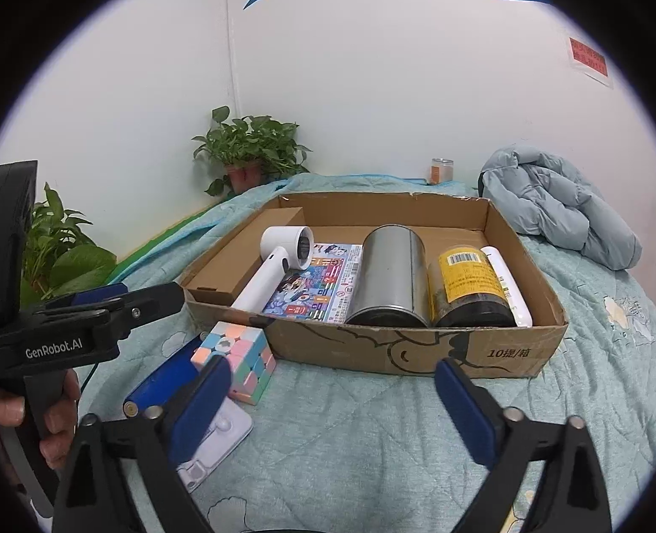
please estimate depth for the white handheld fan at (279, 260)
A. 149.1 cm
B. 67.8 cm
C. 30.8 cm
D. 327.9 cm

C

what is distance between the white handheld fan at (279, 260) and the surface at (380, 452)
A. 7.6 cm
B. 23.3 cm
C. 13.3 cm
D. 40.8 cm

B

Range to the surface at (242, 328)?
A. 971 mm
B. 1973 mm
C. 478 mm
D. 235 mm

D

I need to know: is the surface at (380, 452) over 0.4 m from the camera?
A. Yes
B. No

B

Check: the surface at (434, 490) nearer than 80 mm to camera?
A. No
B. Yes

A

